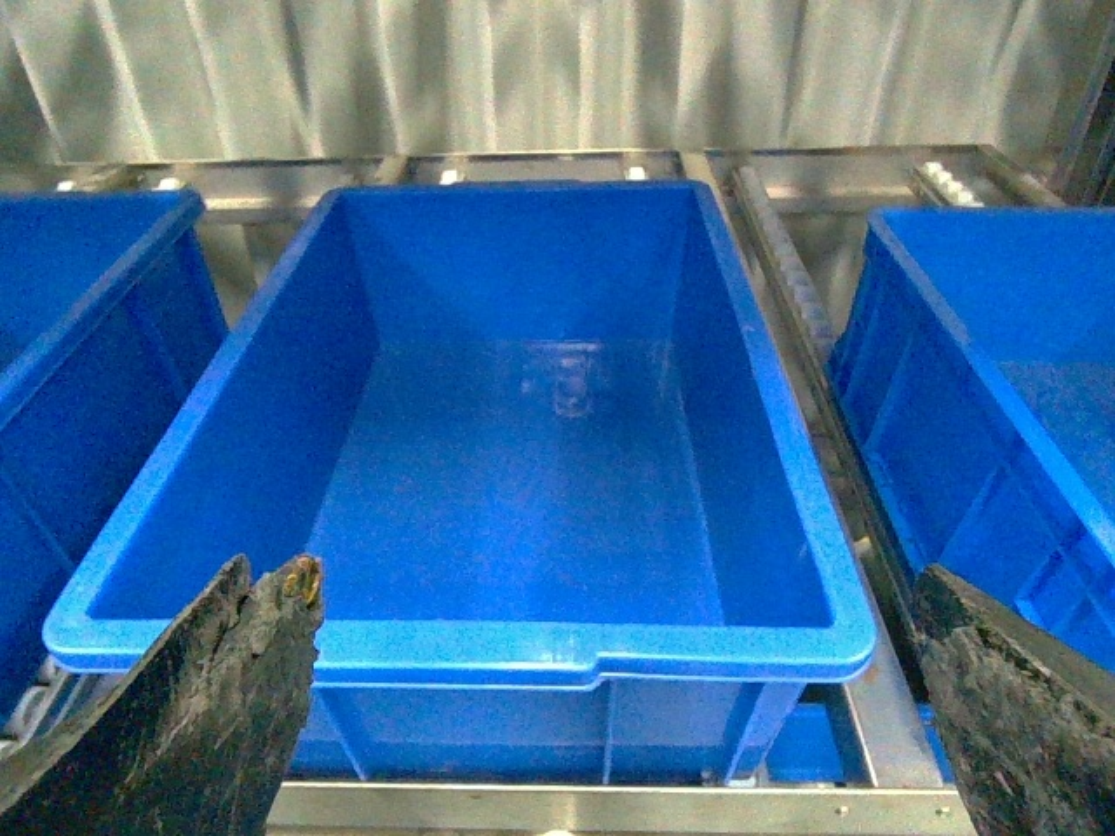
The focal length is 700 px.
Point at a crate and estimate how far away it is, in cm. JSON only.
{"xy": [500, 399], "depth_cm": 69.0}
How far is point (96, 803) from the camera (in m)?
0.061
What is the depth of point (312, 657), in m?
0.099
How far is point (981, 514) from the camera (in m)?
0.424
